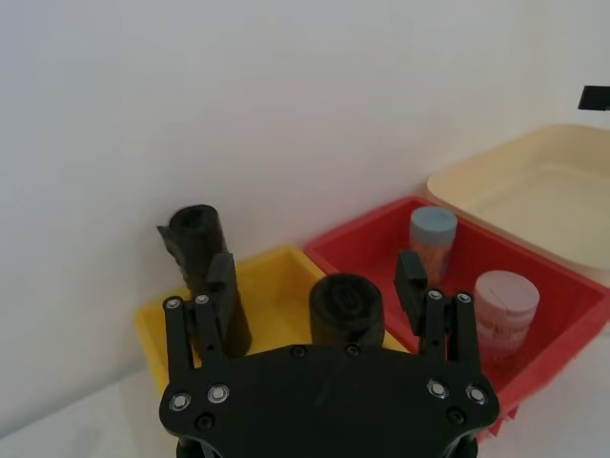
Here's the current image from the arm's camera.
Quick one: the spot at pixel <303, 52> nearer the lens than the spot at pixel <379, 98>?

yes

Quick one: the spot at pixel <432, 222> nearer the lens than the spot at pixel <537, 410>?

no

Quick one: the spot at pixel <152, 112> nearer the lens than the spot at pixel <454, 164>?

yes

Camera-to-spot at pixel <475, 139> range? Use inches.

roughly 21.7 inches

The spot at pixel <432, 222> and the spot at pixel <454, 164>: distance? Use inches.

roughly 7.0 inches

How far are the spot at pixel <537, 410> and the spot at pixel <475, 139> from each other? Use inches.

roughly 14.7 inches

